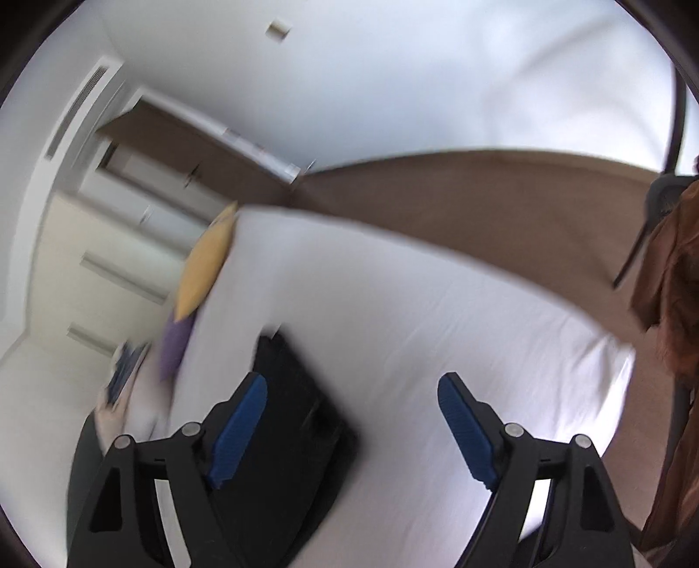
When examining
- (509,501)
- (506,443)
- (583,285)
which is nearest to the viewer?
(509,501)

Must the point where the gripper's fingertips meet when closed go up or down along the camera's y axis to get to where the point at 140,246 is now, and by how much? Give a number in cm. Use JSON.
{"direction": "up", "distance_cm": 60.5}

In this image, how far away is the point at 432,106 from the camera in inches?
36.82

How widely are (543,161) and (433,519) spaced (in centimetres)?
119.3

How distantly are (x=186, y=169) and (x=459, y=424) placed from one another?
3.059 metres

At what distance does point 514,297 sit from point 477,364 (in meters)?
0.051

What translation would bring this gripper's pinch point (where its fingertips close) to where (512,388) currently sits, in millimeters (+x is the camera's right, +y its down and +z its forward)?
(95, 15, 5)

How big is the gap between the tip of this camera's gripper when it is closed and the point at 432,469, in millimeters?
89

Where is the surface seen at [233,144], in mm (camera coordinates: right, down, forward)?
(-1332, -1778, 2442)

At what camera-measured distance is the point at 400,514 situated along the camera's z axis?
0.141 m

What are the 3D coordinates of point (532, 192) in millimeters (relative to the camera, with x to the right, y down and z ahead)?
(678, -416, 782)

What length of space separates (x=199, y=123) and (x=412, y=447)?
3391 millimetres

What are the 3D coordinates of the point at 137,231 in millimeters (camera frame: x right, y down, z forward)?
(-2228, -744, 2076)

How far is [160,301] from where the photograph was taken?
2.321 m

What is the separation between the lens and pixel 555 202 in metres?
0.699

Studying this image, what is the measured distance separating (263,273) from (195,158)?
2.794 metres

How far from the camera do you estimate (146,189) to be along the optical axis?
7.807 feet

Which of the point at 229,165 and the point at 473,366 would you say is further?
the point at 229,165

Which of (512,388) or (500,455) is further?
(512,388)

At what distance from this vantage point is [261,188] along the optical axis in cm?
273.0

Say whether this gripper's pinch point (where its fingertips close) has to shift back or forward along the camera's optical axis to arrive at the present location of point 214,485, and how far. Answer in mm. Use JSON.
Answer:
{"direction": "back", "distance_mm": 75}

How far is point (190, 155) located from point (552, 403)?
3.194 m

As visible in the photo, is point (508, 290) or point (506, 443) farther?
point (508, 290)

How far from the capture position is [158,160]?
75.67 inches

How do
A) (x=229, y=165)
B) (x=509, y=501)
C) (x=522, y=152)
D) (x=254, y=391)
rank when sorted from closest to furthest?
(x=509, y=501), (x=254, y=391), (x=522, y=152), (x=229, y=165)

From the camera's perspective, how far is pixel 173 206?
2.655 m

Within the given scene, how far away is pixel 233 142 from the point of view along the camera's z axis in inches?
96.06
